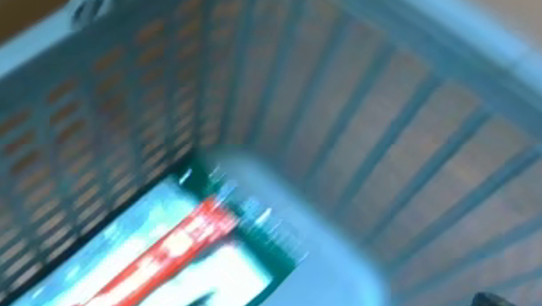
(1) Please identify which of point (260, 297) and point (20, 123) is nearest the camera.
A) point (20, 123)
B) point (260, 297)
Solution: A) point (20, 123)
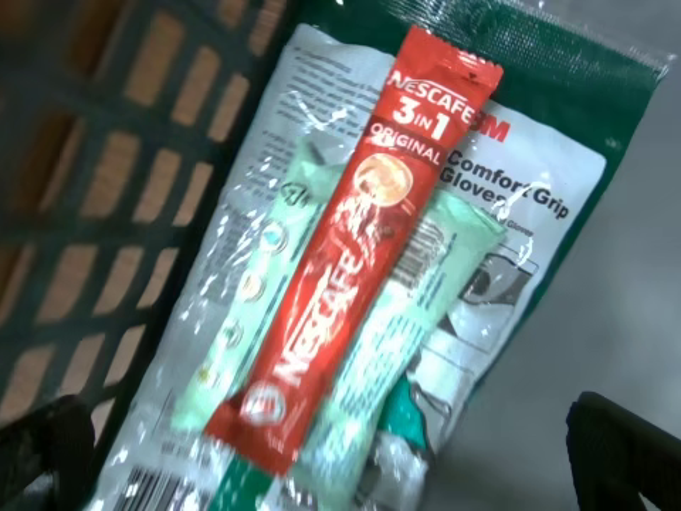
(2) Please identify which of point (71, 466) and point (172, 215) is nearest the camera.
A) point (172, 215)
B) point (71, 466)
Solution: B) point (71, 466)
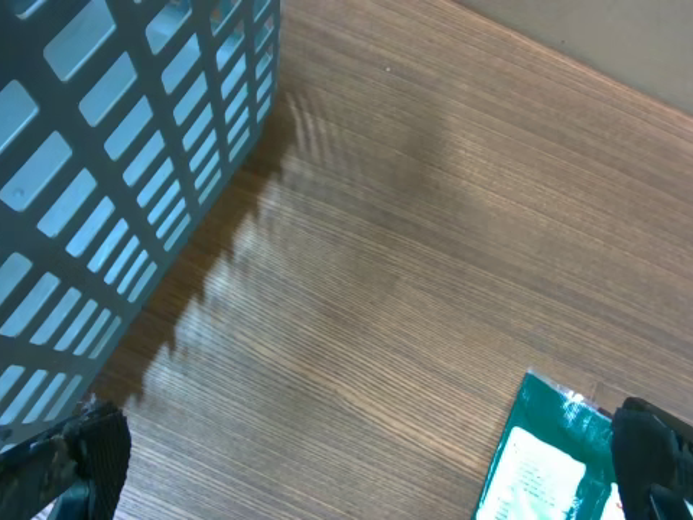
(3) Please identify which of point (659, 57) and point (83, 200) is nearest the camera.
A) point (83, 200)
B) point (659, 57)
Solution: A) point (83, 200)
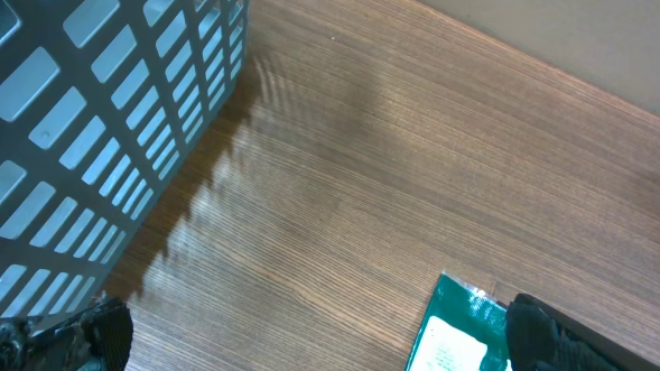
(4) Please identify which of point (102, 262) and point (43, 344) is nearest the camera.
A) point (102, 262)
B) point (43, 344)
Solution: B) point (43, 344)
